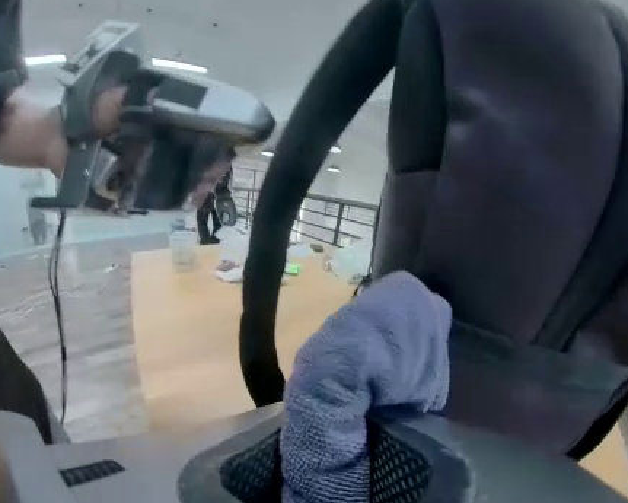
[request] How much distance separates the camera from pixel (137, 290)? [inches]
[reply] 16.6 inches
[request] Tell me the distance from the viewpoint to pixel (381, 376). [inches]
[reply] 2.4 inches
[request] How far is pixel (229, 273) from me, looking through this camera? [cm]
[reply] 53.1 centimeters
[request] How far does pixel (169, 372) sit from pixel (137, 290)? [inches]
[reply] 11.2 inches
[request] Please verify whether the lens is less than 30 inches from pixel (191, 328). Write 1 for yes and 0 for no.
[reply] 1
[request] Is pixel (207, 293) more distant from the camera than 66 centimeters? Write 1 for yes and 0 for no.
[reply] 0
